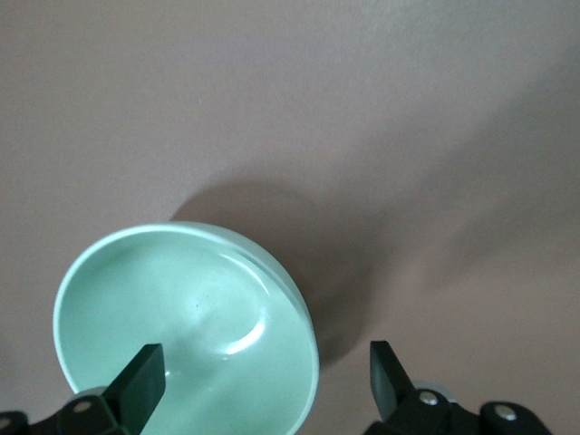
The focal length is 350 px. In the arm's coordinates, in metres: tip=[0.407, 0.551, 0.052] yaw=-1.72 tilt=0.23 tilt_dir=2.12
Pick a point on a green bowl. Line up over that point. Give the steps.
Green bowl: pixel (190, 287)
Spot straight below the gripper: (284, 305)
Error right in the image: about -0.058 m
Error up in the image: about 0.007 m
Image right, in the arm's axes = (cos(yaw), sin(yaw)) = (cos(-1.72), sin(-1.72)) = (-0.149, -0.989)
Image up, in the arm's axes = (-sin(yaw), cos(yaw)) = (0.989, -0.149)
Move = error right * image right + error up * image up = -0.058 * (-0.149, -0.989) + 0.007 * (0.989, -0.149) = (0.016, 0.056) m
New position = tip + move = (0.407, 0.551) + (0.016, 0.056) = (0.423, 0.607) m
Distance to move = sqrt(0.016^2 + 0.056^2) = 0.058 m
Lined up before moving (within 0.02 m)? 0.058 >= 0.02, so no
